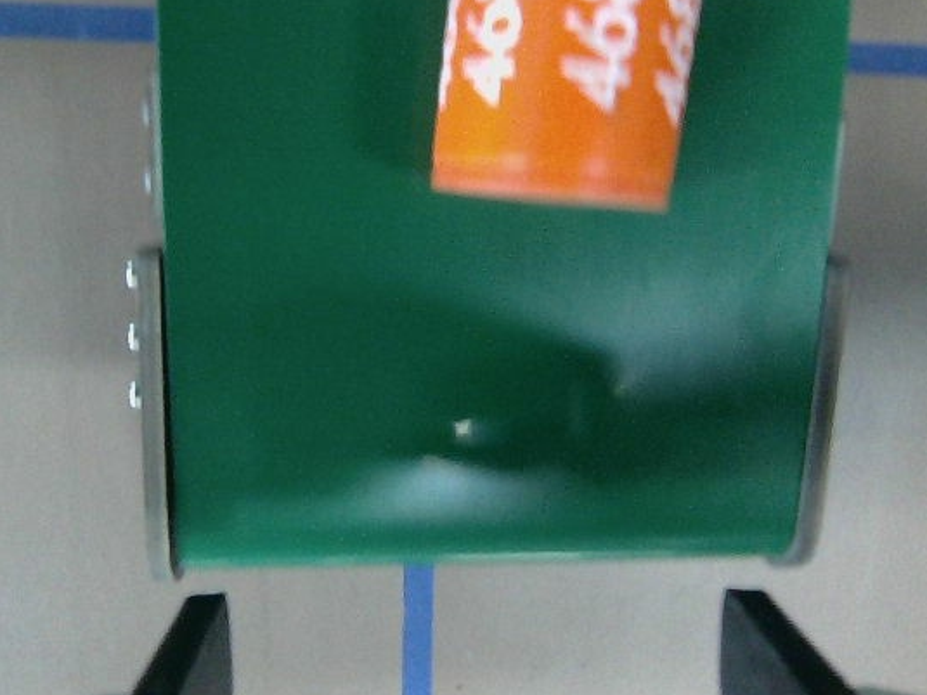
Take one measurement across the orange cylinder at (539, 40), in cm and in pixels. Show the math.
Actual size ≈ 5.2 cm
Endpoints: (447, 30), (692, 57)
Apparent size = √((692 − 447)² + (57 − 30)²) = 246 px
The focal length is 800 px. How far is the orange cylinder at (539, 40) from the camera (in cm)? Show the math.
Depth = focal length × actual size ÷ apparent size = 800 × 5.2 ÷ 246 = 16.9 cm
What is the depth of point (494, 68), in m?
0.163
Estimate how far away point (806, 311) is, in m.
0.193
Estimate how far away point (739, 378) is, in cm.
19.4
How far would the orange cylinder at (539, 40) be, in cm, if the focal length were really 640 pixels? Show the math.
Depth = focal length × actual size ÷ apparent size = 640 × 5.2 ÷ 246 = 13.5 cm
